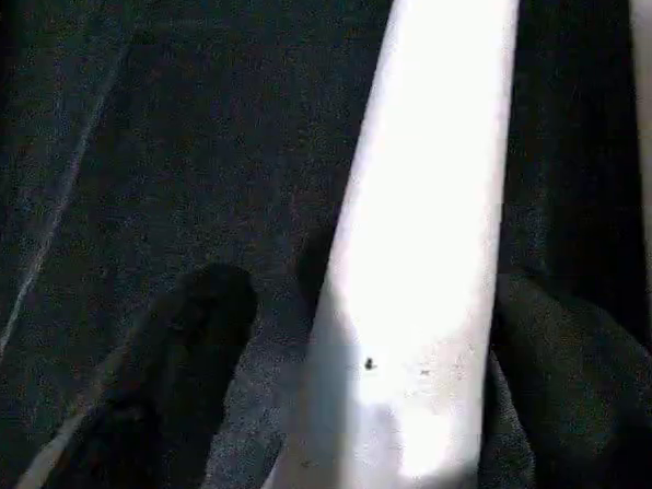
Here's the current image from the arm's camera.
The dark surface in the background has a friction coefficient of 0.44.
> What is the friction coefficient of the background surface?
It is 0.44.
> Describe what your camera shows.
A long, brightly lit white bar runs between dark gripper fingers in front of a dark surface, with a sliver of another pale object at the right edge.
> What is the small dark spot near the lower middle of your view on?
The long white bar.
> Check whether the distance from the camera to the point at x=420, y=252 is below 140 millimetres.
yes
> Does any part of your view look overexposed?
Yes, part of the view is glaringly bright.
